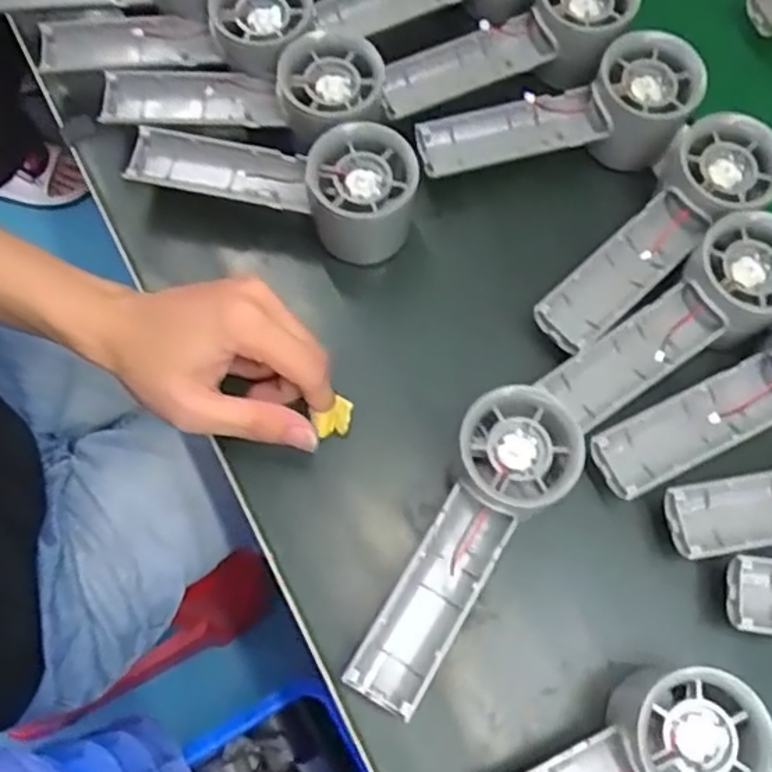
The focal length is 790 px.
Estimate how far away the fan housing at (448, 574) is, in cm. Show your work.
Endpoints: (554, 398), (357, 693)
Real span ~ 17.0 cm
Apparent span = sqrt((554 - 357)**2 + (693 - 398)**2) = 355 px
Distance from the camera = focal length * real span / apparent span = 790 * 17.0 / 355 = 37.8 cm
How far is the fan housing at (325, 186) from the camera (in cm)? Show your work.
Endpoints: (139, 128), (409, 231)
Real span ~ 16.2 cm
Apparent span = sqrt((409 - 139)**2 + (231 - 128)**2) = 289 px
Distance from the camera = focal length * real span / apparent span = 790 * 16.2 / 289 = 44.3 cm
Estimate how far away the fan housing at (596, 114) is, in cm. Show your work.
Endpoints: (428, 175), (700, 55)
Real span ~ 17.5 cm
Apparent span = sqrt((700 - 428)**2 + (175 - 55)**2) = 297 px
Distance from the camera = focal length * real span / apparent span = 790 * 17.5 / 297 = 46.5 cm
